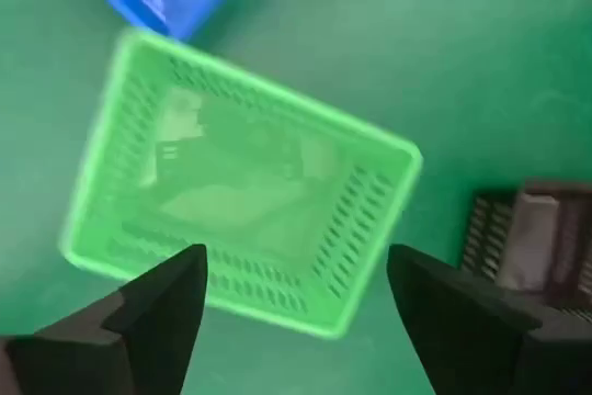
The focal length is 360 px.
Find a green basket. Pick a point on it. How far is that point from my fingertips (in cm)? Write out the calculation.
Where the fingertips would meet: at (297, 262), depth ≈ 11.0 cm
Green basket: at (234, 168), depth ≈ 22.6 cm
Ahead = object depth - fingertip depth = 22.6 - 11.0 = 11.6 cm
Right of the fingertips ≈ -3.0 cm
Down from the fingertips ≈ -4.0 cm
Distance = sqrt(ahead^2 + right^2 + down^2) = sqrt(11.6^2 + (-3.0)^2 + (-4.0)^2) = 12.6 cm
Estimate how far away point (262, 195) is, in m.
0.233
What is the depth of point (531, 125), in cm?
24.9
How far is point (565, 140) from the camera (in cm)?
25.4
